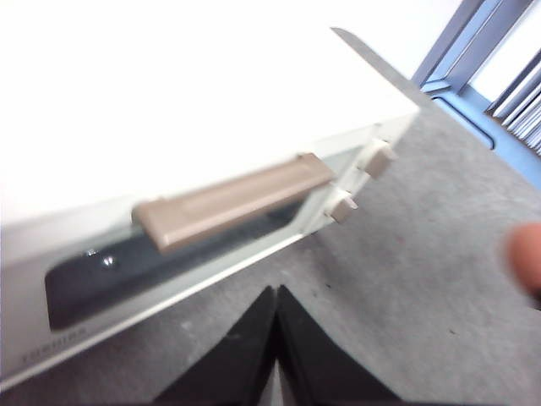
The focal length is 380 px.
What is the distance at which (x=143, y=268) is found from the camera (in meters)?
0.259

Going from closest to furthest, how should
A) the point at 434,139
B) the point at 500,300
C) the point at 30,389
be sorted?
the point at 30,389, the point at 500,300, the point at 434,139

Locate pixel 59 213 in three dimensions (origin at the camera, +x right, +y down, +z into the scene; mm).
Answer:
(-93, 4, 164)

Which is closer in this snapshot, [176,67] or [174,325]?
[176,67]

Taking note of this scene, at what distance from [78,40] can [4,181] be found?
0.395 feet

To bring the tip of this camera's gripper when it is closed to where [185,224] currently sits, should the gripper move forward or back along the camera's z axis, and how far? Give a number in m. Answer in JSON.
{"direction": "forward", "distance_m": 0.070}

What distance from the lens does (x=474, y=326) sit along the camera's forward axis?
0.495 meters

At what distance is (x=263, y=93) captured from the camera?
273 mm

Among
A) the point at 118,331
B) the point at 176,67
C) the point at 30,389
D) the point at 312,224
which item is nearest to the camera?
the point at 176,67

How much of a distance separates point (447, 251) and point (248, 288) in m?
0.329

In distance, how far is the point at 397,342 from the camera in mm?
433

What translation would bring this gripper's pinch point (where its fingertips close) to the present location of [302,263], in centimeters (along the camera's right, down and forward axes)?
(2.9, 4.2, 33.3)

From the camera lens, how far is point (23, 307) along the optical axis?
8.02 inches

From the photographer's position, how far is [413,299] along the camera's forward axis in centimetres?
48.7

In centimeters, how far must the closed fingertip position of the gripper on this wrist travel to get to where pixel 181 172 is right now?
10.1

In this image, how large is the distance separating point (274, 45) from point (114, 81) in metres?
0.154

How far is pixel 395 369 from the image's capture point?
0.411 metres

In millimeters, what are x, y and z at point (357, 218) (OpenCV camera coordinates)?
(114, 21, 546)

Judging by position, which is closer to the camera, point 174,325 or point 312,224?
point 174,325

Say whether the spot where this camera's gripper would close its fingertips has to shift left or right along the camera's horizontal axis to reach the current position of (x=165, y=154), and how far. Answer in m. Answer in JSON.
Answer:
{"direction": "left", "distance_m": 0.059}

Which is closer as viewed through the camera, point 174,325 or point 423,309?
point 174,325

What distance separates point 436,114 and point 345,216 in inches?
23.21

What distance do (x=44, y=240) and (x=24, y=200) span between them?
0.022m

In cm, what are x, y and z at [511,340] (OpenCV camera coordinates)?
(30.7, 17.9, 50.4)

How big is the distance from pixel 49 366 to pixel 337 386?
31.1 centimetres

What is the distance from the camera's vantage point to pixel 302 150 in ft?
0.860

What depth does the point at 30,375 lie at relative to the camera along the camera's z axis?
0.290 metres
